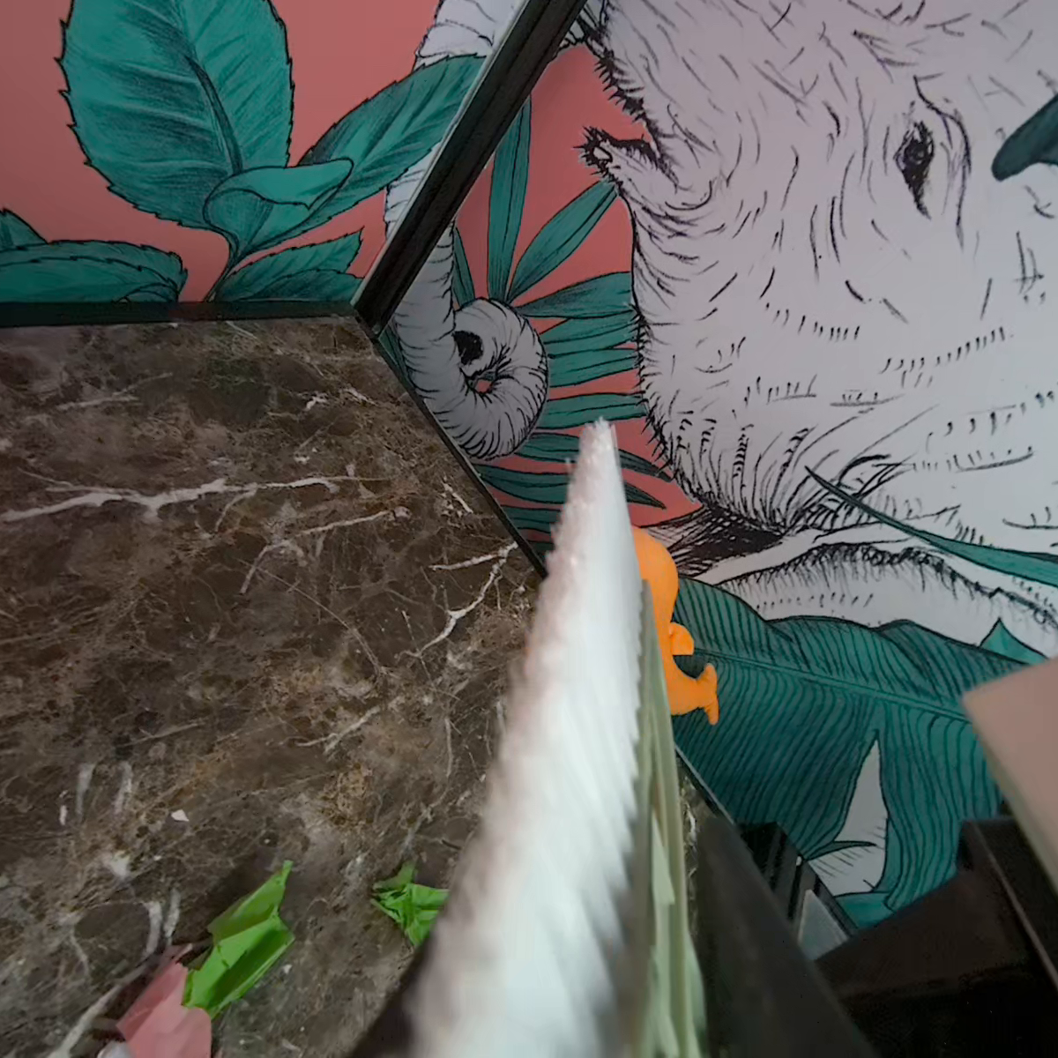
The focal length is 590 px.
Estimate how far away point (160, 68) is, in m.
0.39
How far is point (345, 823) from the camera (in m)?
0.38
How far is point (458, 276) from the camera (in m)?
0.67
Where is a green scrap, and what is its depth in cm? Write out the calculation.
Location: (252, 935)
Opposite edges: (220, 916), (271, 966)
Apparent span = √((271 - 220)² + (966 - 916)²) = 71 px
Actual span ≈ 3.6 cm
Distance = focal length · actual span / apparent span = 590 · 3.6 / 71 = 29.9 cm
